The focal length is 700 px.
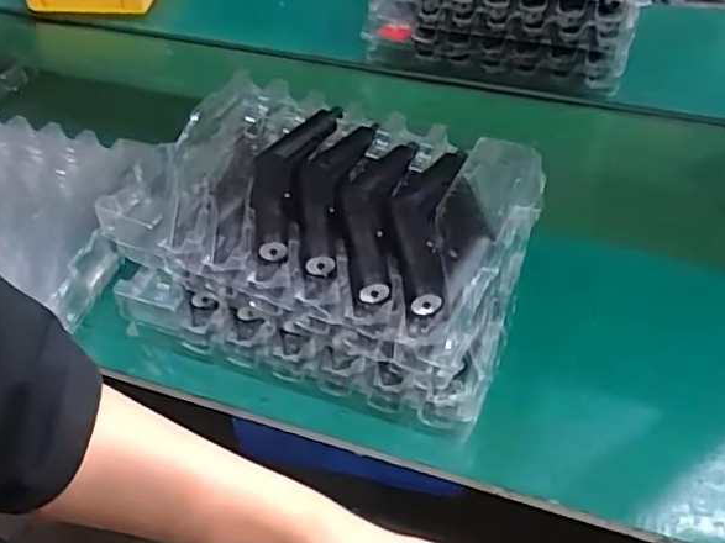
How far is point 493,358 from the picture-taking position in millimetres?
724

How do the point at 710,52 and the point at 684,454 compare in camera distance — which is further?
the point at 710,52

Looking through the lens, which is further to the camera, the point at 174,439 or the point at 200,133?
the point at 200,133

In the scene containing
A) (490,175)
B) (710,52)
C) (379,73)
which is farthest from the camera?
(710,52)

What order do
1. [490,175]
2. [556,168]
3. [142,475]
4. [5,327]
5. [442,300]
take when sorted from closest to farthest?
[5,327]
[142,475]
[442,300]
[490,175]
[556,168]

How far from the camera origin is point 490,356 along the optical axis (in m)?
0.713

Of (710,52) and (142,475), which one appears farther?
(710,52)

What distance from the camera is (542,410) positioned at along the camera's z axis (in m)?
0.718

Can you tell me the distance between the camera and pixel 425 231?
2.321ft

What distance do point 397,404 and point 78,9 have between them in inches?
35.80

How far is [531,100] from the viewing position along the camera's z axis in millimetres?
1052

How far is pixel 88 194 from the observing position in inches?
35.70

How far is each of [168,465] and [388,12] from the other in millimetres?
878

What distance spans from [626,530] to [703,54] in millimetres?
1176

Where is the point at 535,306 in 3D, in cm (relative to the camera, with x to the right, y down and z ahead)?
(19.3, 3.9, 79.5)

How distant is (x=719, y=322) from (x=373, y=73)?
620mm

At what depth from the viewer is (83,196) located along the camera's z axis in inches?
35.77

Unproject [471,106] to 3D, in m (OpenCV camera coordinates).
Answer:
(0.163, -0.247, 1.062)

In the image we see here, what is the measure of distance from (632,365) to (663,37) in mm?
981

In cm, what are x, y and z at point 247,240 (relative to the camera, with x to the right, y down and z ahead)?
(-11.4, -3.1, 69.3)

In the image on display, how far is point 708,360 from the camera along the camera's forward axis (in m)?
0.732

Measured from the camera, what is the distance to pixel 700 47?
145.9cm

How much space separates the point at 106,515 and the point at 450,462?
0.369 meters
